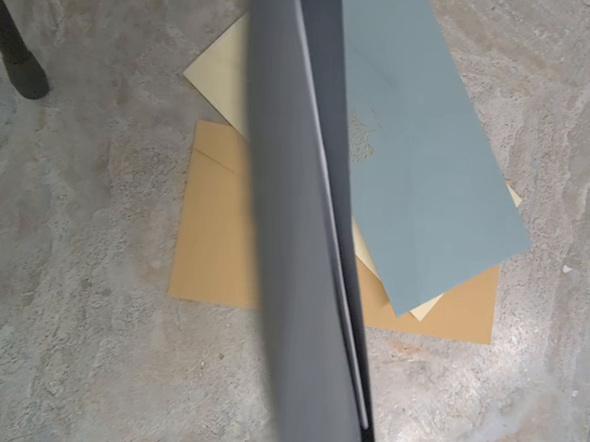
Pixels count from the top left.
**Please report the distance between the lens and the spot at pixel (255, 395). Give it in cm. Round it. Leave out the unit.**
28

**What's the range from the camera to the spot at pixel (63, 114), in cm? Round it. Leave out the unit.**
29

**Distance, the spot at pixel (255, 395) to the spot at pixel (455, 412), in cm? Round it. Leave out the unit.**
13

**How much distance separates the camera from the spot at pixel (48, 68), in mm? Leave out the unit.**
295

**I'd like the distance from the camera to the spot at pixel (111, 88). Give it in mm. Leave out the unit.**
293

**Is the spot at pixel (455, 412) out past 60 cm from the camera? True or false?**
false

